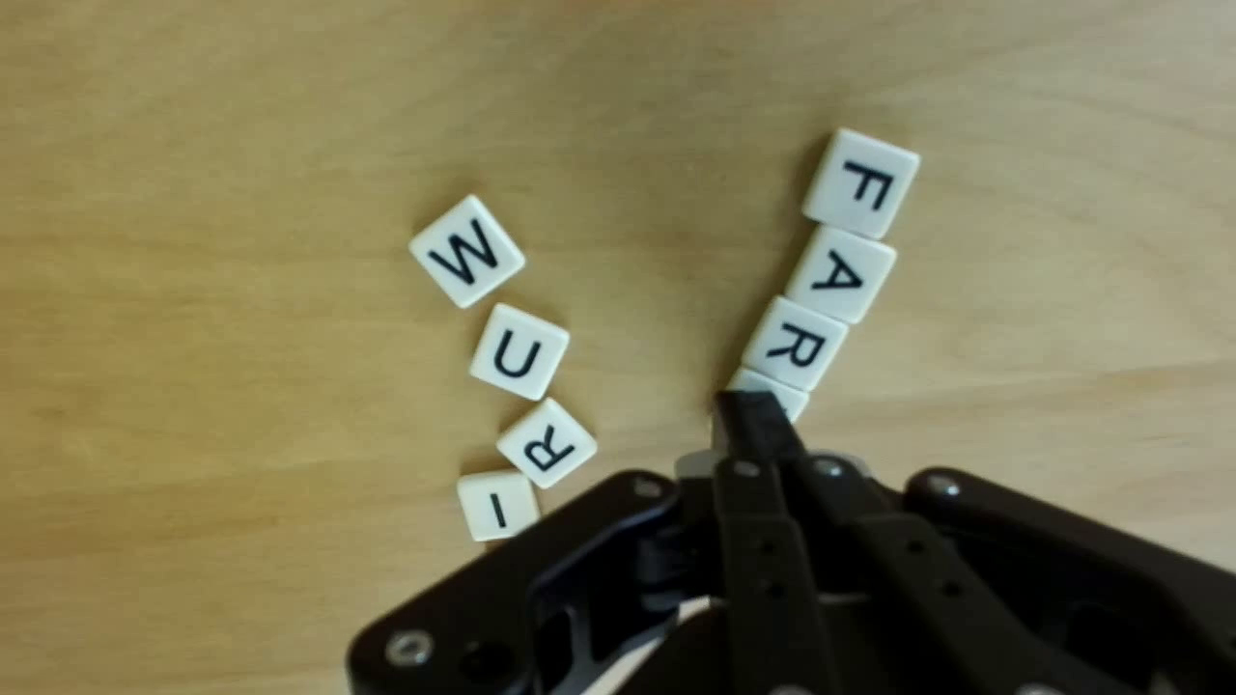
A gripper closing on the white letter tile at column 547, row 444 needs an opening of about 0.7 in.
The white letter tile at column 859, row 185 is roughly 0.7 in across.
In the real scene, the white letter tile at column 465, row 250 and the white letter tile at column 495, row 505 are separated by 2.6 in, point to point.
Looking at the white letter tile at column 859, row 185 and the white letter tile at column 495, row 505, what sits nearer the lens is the white letter tile at column 859, row 185.
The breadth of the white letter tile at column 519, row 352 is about 0.7 in.
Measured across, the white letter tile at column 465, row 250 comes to 0.7 in.
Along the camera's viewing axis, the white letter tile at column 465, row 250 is 6.0 in out.
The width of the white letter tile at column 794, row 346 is 0.8 in.
